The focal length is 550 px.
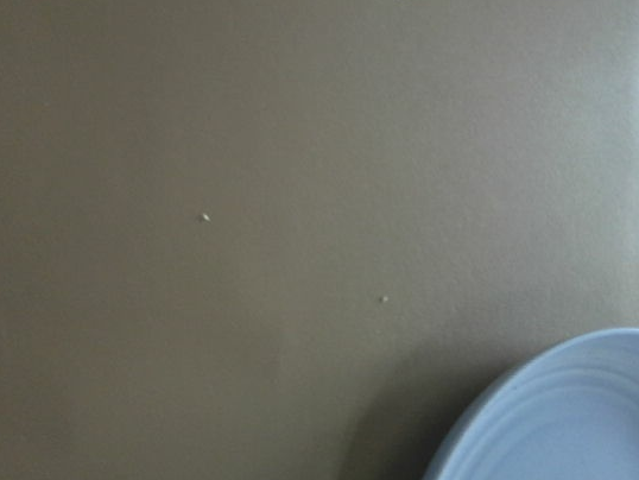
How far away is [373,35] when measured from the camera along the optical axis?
0.233 metres

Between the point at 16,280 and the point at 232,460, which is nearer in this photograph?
the point at 16,280

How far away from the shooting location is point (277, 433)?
210 mm

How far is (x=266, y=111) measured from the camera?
0.704ft

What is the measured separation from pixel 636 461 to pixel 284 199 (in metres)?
0.224

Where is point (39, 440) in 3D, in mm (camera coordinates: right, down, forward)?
(-93, 66, 181)

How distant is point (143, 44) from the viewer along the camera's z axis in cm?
19.9

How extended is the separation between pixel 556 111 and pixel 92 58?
8.15 inches

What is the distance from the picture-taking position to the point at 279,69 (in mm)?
217

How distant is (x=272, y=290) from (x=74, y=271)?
7.0 centimetres

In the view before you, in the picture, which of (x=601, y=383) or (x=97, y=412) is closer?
(x=97, y=412)

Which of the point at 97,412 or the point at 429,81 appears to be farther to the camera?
the point at 429,81

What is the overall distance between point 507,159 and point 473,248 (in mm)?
46

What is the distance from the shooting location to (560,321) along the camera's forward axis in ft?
0.867

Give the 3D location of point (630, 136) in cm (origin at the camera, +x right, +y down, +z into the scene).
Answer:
(16.0, -5.3, 28.6)

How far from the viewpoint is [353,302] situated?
22.4 centimetres

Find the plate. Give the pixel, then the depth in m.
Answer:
[579,443], 0.262 m

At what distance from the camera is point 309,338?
217 millimetres
